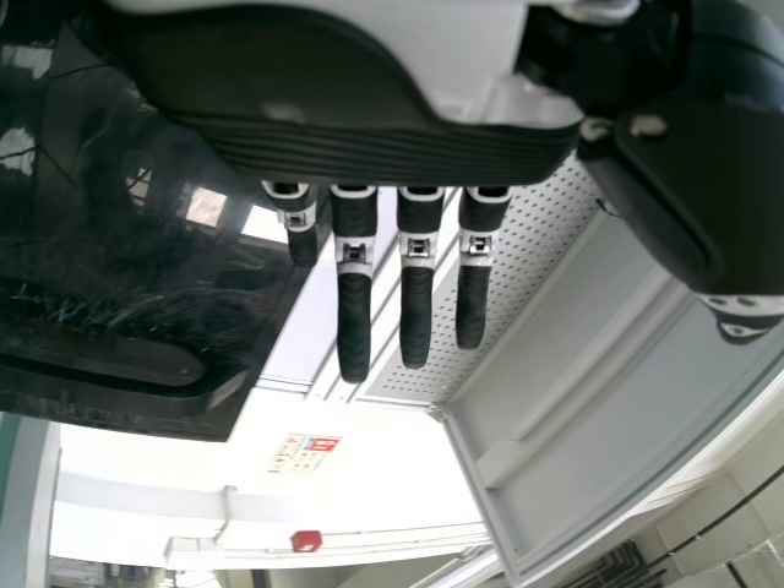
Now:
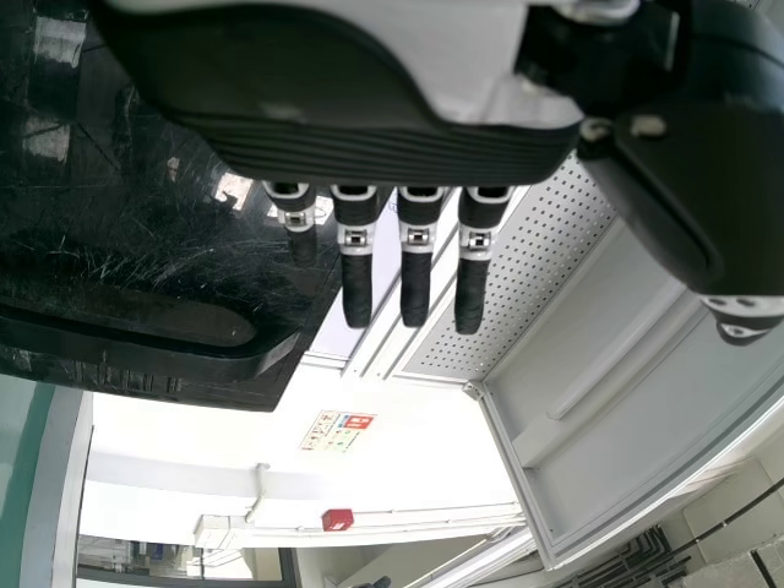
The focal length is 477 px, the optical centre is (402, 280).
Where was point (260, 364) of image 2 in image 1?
[209, 401]
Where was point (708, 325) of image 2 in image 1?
[664, 347]
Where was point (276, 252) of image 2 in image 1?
[220, 299]
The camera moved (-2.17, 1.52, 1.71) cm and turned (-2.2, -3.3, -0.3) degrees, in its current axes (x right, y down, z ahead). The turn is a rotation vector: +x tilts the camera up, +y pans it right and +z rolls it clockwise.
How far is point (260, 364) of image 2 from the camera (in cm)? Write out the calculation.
In image 1: (209, 401)
Lens distortion: too large to triangulate
Estimated depth ≈ 28.6 cm
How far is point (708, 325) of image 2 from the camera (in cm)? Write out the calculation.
In image 1: (664, 347)
Lens distortion: too large to triangulate
Estimated depth ≈ 68.9 cm
